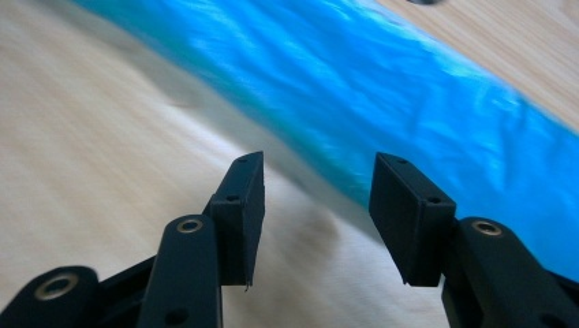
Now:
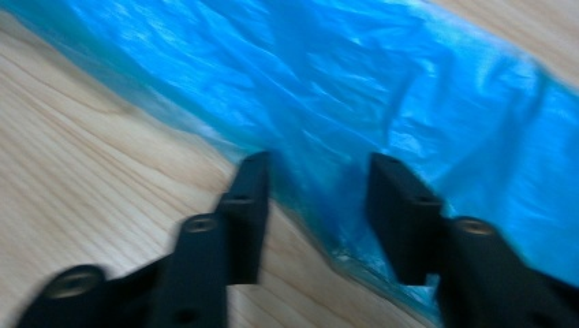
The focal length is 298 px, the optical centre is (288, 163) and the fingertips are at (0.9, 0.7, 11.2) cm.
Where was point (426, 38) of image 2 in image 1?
[436, 68]
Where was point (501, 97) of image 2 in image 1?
[494, 119]
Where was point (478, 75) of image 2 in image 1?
[476, 99]
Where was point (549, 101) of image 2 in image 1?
[529, 123]
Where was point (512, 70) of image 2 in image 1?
[500, 96]
